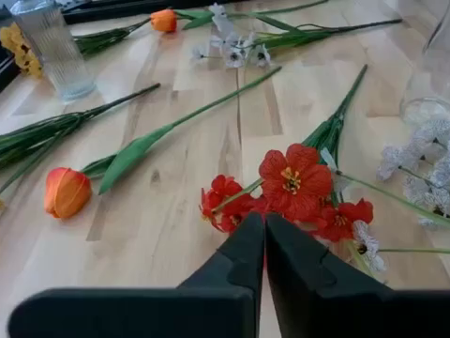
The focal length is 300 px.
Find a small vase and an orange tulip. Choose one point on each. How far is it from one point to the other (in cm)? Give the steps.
Small vase: at (442, 83), depth ≈ 27.8 cm
Orange tulip: at (67, 182), depth ≈ 26.0 cm
Gap in the image plane ≈ 34.8 cm
Depth gap = 27.8 - 26.0 = 1.8 cm
Straight-line distance = sqrt(gap in the image plane^2 + depth gap^2) = sqrt(34.8^2 + 1.8^2) = 34.8 cm
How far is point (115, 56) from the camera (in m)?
0.495
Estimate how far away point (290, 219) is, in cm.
18.1
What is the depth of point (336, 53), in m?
0.421
